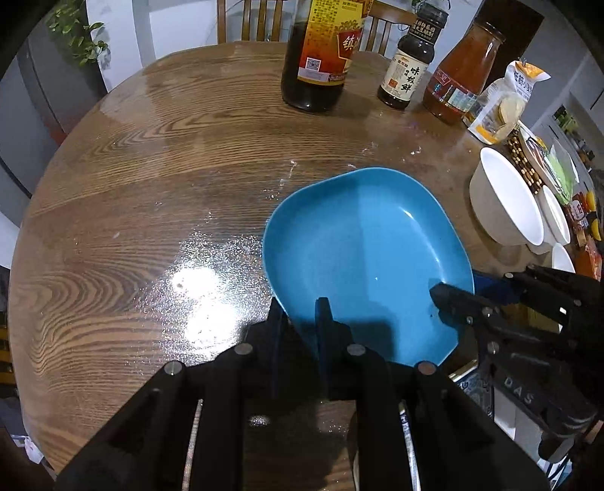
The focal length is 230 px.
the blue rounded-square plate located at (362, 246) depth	5.6 in
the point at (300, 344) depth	4.9 in
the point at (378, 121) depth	8.9 in
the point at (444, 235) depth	5.3 in
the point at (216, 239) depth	5.6 in
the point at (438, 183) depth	7.9 in
